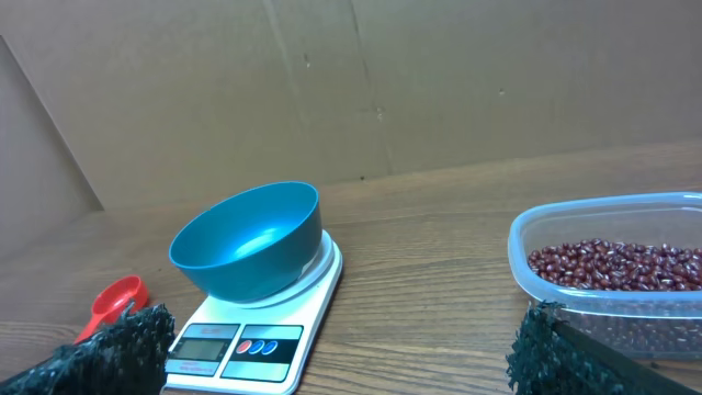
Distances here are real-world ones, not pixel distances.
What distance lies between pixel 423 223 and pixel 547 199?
0.517 ft

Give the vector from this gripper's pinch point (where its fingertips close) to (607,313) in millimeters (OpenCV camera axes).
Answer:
(156, 36, 118)

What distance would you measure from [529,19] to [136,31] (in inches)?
25.86

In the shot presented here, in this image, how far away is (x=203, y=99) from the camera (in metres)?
0.681

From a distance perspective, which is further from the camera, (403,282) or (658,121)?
(658,121)

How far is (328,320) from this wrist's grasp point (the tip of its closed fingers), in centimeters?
28.4

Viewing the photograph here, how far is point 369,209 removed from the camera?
0.555m

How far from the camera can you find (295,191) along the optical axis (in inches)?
17.33

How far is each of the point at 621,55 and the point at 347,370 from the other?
516 mm

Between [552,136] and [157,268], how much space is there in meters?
0.651

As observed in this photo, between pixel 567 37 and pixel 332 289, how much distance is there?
0.447 metres

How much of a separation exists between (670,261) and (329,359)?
28.5 centimetres

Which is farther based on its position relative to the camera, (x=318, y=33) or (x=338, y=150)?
(x=338, y=150)

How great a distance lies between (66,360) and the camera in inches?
2.50

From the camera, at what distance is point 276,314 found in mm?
356

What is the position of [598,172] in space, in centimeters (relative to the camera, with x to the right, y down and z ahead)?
(33.3, -3.1, 47.1)

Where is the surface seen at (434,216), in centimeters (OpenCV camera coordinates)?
(11.8, 2.8, 48.3)

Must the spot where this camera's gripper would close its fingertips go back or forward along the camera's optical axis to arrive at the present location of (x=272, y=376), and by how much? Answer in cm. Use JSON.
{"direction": "forward", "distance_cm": 20.5}

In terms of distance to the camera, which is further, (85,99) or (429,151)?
(85,99)

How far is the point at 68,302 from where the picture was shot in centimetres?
54.9

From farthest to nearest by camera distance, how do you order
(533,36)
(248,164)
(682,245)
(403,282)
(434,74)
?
(248,164)
(434,74)
(533,36)
(403,282)
(682,245)

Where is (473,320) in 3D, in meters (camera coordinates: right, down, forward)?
(0.111, 0.111, 0.314)

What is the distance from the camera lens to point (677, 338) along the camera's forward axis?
215 millimetres

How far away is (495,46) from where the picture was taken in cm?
50.0

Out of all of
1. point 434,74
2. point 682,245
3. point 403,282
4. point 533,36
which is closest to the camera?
point 682,245

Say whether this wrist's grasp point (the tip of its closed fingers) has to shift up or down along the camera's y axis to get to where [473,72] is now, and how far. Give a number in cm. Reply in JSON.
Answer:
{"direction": "up", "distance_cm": 21.7}

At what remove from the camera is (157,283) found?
52.6 centimetres
